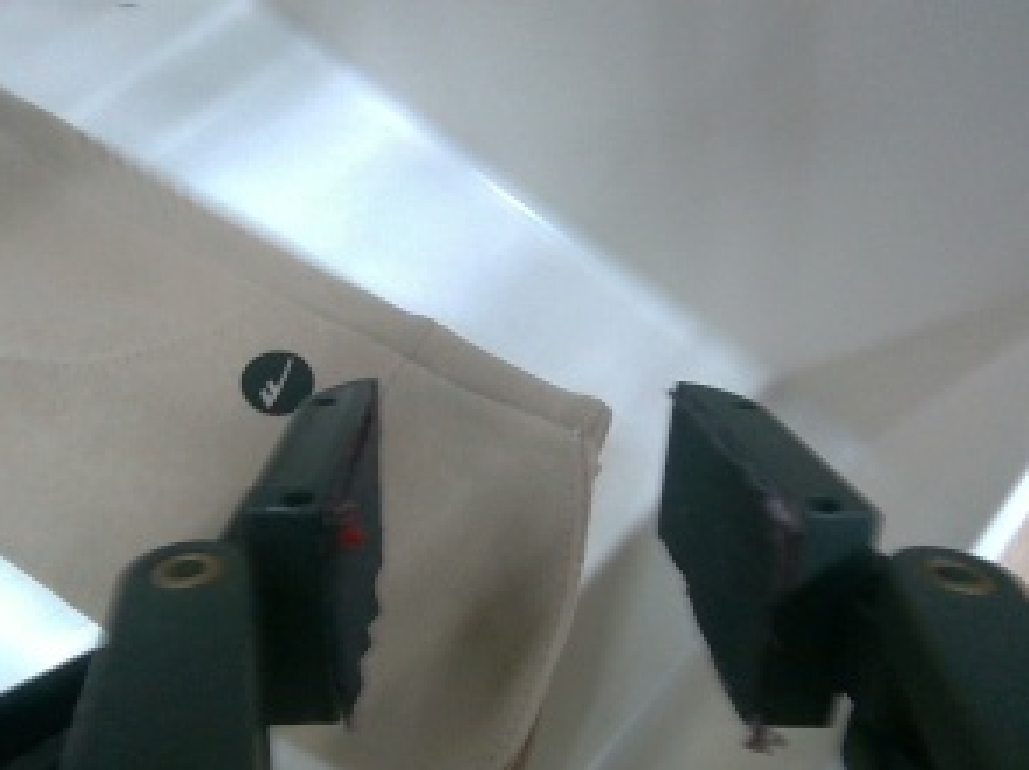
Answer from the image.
> Determine whether the small round dark tag is narrower than 0.03m. Reply YES or NO.
YES
